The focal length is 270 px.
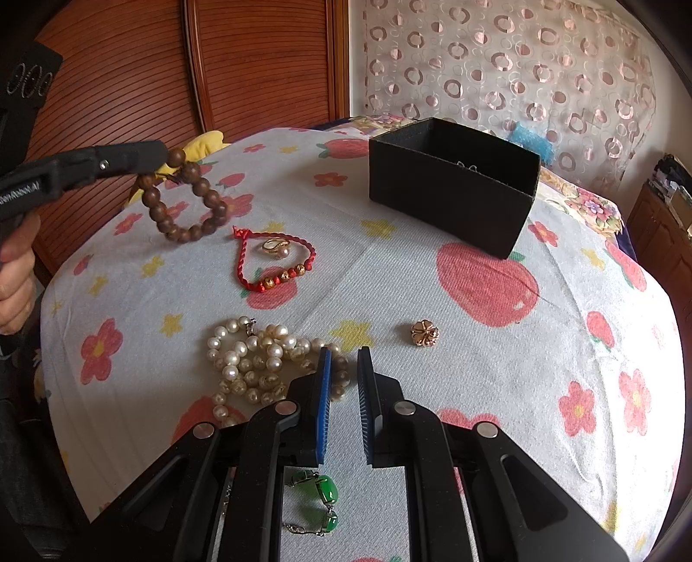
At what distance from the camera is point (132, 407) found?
107 millimetres

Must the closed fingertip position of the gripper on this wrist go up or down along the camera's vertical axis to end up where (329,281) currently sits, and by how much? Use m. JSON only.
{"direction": "up", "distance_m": 0.043}

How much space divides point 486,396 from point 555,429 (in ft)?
0.164

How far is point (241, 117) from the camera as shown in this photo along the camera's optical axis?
30.59 inches

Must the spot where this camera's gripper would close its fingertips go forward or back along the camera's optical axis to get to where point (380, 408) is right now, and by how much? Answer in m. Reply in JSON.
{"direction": "back", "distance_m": 0.049}

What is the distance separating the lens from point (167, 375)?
12.3cm

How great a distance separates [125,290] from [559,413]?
315 mm

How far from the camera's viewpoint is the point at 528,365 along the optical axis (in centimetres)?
12.1

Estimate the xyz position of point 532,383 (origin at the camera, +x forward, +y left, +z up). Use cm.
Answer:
(11.3, -10.3, -5.0)

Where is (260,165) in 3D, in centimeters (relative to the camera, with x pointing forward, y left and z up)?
(28.9, 10.4, 15.5)

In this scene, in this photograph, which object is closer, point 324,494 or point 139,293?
point 324,494

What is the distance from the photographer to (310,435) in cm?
7.0

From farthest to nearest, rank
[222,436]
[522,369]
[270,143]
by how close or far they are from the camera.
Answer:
1. [270,143]
2. [522,369]
3. [222,436]

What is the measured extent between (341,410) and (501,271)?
14.2 centimetres

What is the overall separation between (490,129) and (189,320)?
212.4 centimetres

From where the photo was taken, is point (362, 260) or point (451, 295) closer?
point (451, 295)

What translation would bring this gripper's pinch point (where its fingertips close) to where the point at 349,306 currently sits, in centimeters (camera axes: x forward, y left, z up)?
(2.2, -0.1, 2.8)

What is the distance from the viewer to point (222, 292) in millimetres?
161

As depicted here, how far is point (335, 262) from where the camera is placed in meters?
0.174

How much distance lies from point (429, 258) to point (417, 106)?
6.934 feet

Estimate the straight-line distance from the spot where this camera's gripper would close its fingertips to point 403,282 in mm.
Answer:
64

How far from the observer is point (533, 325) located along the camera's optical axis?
0.448 feet

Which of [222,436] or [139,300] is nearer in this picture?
[222,436]

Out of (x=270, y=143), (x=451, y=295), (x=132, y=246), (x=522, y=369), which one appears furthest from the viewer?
(x=270, y=143)

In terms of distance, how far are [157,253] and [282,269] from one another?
5.03 inches

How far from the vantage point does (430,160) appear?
6.29 inches

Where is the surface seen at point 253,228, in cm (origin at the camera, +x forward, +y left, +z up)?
(20.3, 7.4, 5.1)
